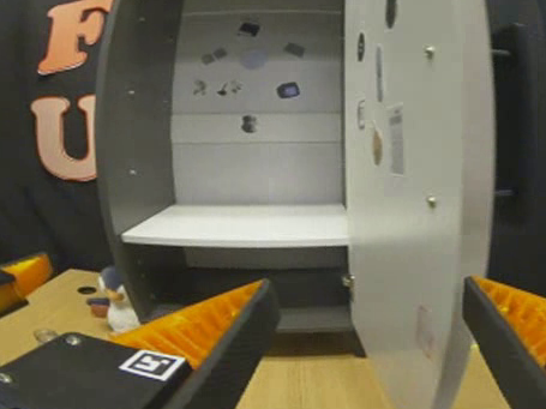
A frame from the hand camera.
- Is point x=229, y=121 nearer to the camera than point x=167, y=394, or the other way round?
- Point x=167, y=394
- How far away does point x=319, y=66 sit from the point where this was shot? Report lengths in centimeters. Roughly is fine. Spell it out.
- Thirty-one centimetres
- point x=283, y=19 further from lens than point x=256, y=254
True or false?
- False
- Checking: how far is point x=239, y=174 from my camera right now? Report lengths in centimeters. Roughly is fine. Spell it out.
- Thirty-four centimetres
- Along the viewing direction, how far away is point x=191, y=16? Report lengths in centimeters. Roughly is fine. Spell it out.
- Thirty centimetres
